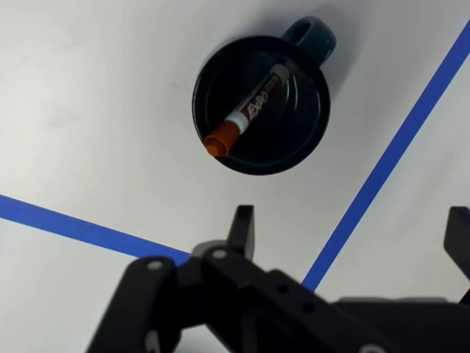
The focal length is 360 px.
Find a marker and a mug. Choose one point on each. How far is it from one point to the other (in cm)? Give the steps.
Marker: at (251, 107), depth ≈ 27.6 cm
Mug: at (278, 124), depth ≈ 34.1 cm
Gap across the image ≈ 2.1 cm
Depth gap = 34.1 − 27.6 = 6.5 cm
Total distance = √(gap across the image² + depth gap²) = √(2.1² + 6.5²) = 6.8 cm
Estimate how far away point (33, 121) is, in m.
0.309
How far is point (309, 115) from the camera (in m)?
0.294
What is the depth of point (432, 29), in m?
0.361
